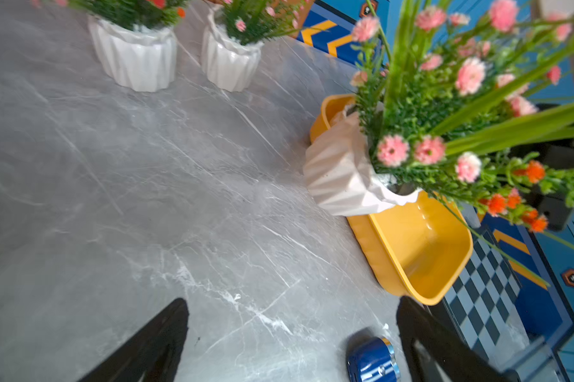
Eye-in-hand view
the shallow yellow storage box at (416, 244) L-R distance from jaws (m): right 0.259
axial distance tip to the shallow yellow storage box (m): 0.290
